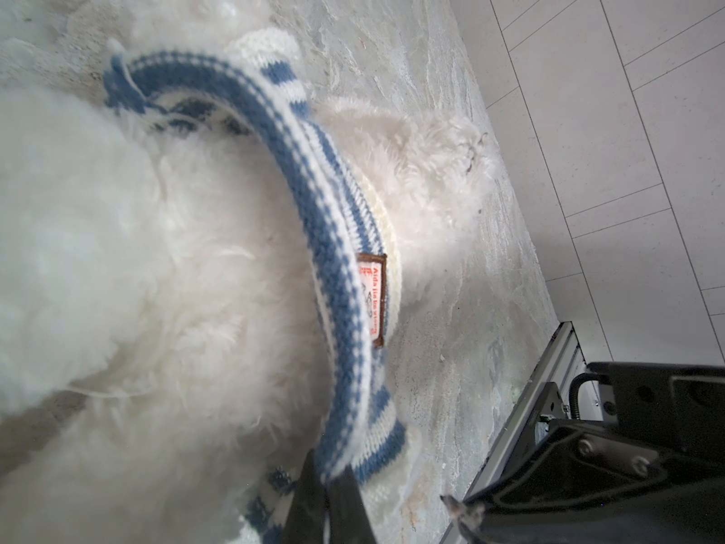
farther target (point (633,528), point (492,490)):
point (492,490)
deeper object, point (282,19) vs point (368,87):
point (368,87)
measured depth of point (635,457):
12.3 centimetres
point (558,407) or point (327,503) farther away:
point (558,407)
Euclidean distance point (558,407) to point (492,490):
35.5 centimetres
